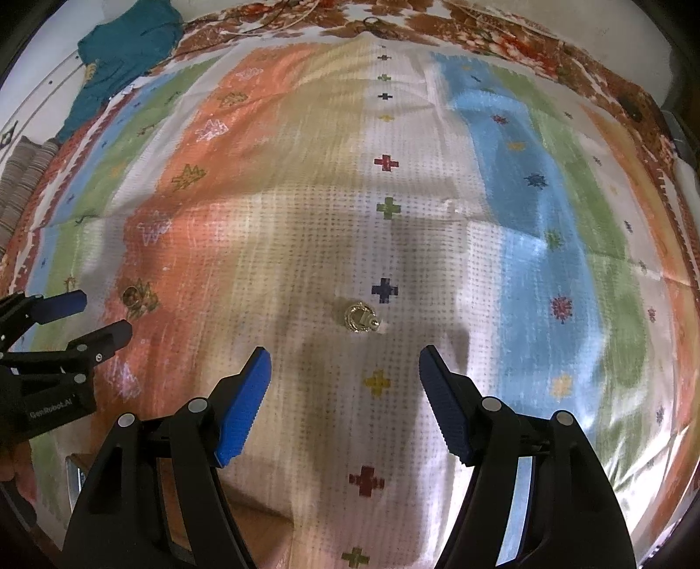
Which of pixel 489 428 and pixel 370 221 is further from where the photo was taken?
pixel 370 221

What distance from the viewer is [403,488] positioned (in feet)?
0.387

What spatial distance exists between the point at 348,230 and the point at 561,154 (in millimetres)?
299

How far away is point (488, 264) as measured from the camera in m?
0.166

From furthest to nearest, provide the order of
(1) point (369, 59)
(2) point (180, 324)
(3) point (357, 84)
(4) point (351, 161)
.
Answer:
(1) point (369, 59), (3) point (357, 84), (4) point (351, 161), (2) point (180, 324)

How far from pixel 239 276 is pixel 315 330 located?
6.6cm

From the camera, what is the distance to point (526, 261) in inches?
6.66

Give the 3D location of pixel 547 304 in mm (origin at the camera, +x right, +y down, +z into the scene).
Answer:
(147, 14, 160)

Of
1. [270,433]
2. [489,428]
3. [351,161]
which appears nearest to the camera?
[489,428]

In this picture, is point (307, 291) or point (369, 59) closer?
point (307, 291)

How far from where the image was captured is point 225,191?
194 millimetres

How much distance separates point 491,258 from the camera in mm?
167

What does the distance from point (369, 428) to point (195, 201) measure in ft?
0.708

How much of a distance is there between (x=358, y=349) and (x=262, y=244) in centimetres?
9.9

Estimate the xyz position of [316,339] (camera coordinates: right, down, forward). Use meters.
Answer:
(-0.020, 0.032, 0.160)

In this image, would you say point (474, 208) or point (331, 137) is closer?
point (474, 208)

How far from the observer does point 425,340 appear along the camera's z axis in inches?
6.05

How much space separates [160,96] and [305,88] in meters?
0.294

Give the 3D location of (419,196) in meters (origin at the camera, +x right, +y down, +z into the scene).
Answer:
(0.050, -0.065, 0.182)

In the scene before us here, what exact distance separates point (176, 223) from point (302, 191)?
0.107 metres

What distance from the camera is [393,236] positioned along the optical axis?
0.176m

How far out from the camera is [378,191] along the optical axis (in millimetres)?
184

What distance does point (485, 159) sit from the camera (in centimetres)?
20.9
